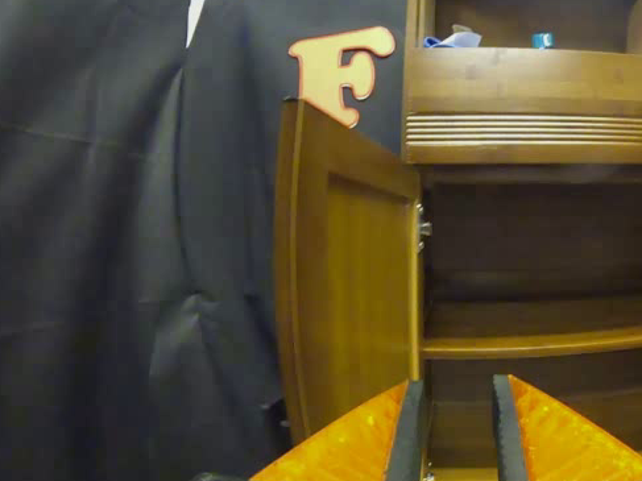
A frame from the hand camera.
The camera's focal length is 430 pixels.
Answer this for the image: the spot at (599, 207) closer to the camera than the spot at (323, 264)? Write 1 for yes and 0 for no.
0

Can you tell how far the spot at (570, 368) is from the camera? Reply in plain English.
Seen from the camera, the spot at (570, 368) lies at a depth of 71.4 cm.

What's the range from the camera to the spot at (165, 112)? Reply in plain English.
From the lens, the spot at (165, 112) is about 98.2 cm away.

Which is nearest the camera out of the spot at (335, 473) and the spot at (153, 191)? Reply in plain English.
In this photo, of the spot at (335, 473) and the spot at (153, 191), the one closer to the camera is the spot at (335, 473).

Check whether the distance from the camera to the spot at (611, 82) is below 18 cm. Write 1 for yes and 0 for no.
0

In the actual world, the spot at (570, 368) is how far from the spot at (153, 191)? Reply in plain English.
As the crow flies, the spot at (570, 368) to the spot at (153, 191) is 100.4 cm.

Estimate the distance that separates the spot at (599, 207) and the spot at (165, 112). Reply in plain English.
In the real scene, the spot at (599, 207) and the spot at (165, 112) are separated by 102.2 cm, point to point.

